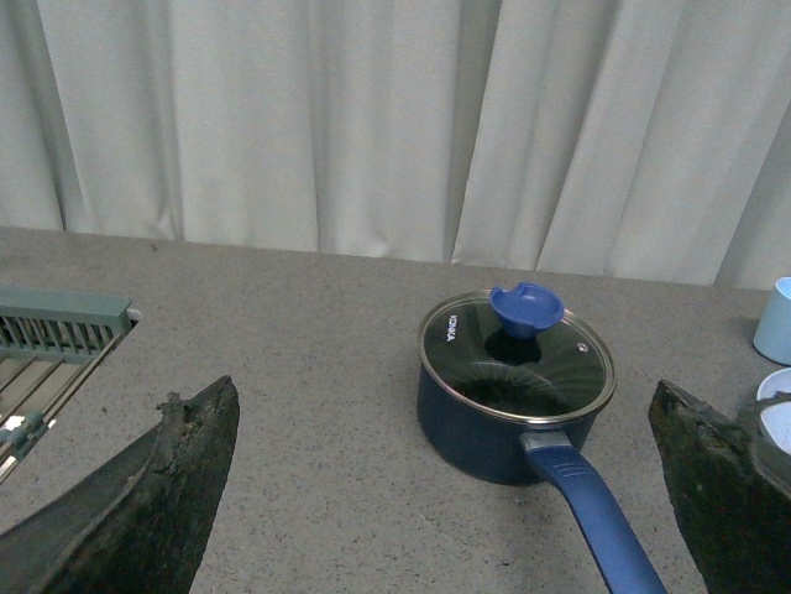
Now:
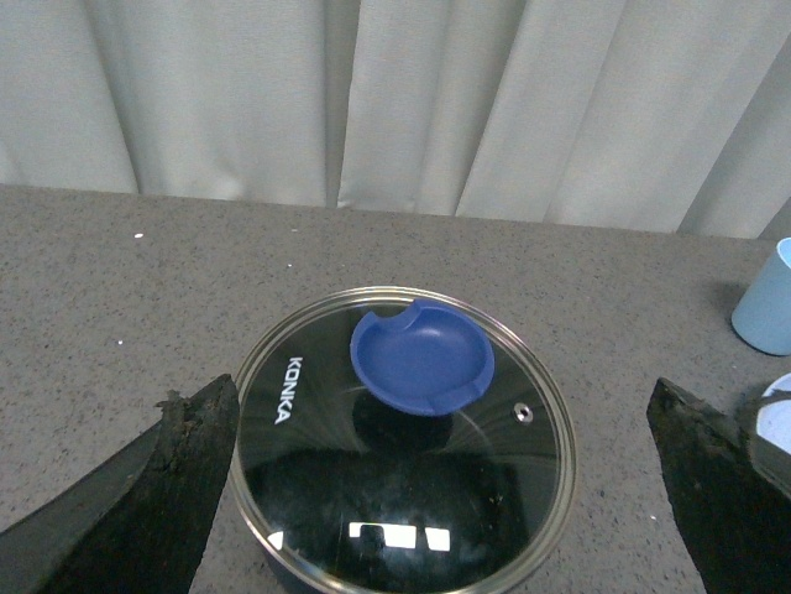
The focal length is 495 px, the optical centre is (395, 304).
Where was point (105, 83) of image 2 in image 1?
[314, 183]
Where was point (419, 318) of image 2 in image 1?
[523, 291]
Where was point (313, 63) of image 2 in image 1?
[444, 168]
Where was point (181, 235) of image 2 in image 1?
[350, 277]
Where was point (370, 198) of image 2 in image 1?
[474, 256]
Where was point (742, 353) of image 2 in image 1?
[760, 363]
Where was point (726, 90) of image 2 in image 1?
[730, 179]
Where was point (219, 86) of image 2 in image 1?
[383, 183]
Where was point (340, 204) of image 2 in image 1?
[453, 261]
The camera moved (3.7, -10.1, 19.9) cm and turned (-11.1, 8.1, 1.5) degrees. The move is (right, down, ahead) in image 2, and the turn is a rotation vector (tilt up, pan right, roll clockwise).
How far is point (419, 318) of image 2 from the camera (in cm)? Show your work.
Match in image 1: (523, 291)
Lens distortion: small
Without the rotation = (523, 291) rotated by (11.1, -8.1, -1.5) degrees = (451, 192)
Disparity in y = 192 − 318 = -126 px
Pixels from centre = 192 − 304 = -112 px
Depth = (focal length × move down − pixels from centre × move ahead) ÷ disparity = (495 × (-10.1) − (-112) × 19.9) ÷ (-126) = (-4999.5 − (-2228.8)) ÷ (-126) = -2770.7 ÷ (-126) = 22.0 cm
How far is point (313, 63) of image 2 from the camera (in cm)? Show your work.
Match in image 1: (444, 168)
Lens distortion: small
Without the rotation = (444, 168) rotated by (11.1, -8.1, -1.5) degrees = (370, 58)
Disparity in x = 370 − 313 = 57 px
Pixels from centre = 370 − 395 = -25 px
Depth = (focal length × move right − pixels from centre × move ahead) ÷ disparity = (495 × 3.7 − (-25) × 19.9) ÷ 57 = (1831.5 − (-497.5)) ÷ 57 = 2329 ÷ 57 = 40.9 cm
